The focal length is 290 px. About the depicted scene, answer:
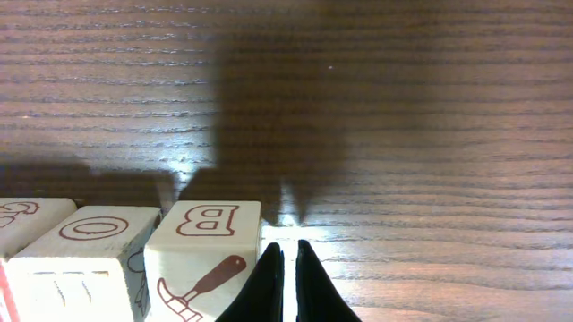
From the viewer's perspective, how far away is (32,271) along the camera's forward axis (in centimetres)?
7.7

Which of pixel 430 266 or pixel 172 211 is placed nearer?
pixel 172 211

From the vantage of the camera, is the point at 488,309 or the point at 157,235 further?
the point at 488,309

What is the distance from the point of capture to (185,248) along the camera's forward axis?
7.9cm

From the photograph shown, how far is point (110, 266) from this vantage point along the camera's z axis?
3.06 inches

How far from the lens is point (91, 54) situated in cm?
8.9

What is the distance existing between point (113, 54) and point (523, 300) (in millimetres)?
184

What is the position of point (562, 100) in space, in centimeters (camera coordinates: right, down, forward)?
(9.4, -2.0, 9.7)

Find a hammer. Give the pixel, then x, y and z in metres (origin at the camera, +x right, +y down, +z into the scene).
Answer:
(204, 253), at (-0.021, 0.025, 0.079)

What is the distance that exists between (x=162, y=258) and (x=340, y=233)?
6.3 centimetres

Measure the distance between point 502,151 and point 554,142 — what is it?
0.018 m

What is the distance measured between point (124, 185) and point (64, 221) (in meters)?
0.020

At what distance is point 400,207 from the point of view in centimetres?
10.8

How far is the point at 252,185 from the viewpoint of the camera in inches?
4.08

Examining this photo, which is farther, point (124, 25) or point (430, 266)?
point (430, 266)

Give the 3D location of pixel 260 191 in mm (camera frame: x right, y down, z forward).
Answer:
(-8, 12, 104)

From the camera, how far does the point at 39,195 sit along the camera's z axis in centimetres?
10.3

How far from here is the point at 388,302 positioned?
0.121m
